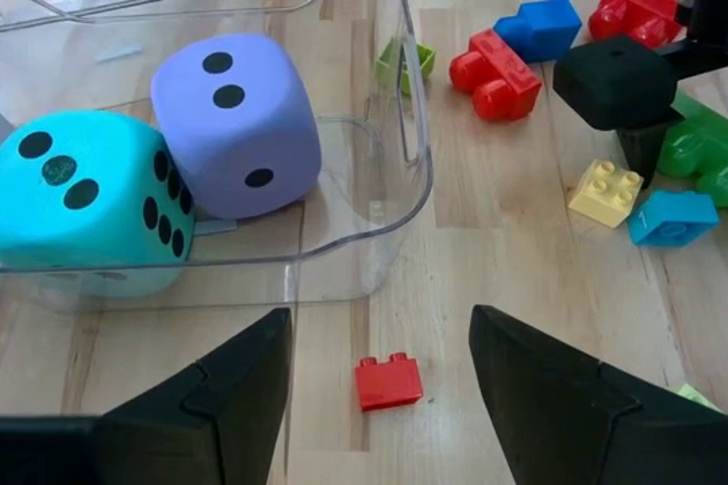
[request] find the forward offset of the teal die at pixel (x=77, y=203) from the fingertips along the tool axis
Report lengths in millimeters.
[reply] Approximately 103mm
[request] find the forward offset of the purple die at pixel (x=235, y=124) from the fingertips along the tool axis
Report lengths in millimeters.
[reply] Approximately 135mm
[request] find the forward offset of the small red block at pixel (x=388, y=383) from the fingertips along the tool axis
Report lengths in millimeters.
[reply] Approximately 84mm
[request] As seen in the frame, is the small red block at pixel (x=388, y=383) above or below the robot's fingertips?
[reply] Below
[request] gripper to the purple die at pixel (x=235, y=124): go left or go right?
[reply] Left
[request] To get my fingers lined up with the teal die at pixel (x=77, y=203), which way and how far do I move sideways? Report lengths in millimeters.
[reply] 137mm left
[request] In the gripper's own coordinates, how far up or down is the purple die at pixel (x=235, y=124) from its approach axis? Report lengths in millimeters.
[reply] 38mm up
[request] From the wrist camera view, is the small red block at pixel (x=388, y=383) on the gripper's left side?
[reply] No
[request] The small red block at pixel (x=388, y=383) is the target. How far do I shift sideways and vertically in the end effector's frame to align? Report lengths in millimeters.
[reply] 11mm right, 82mm down
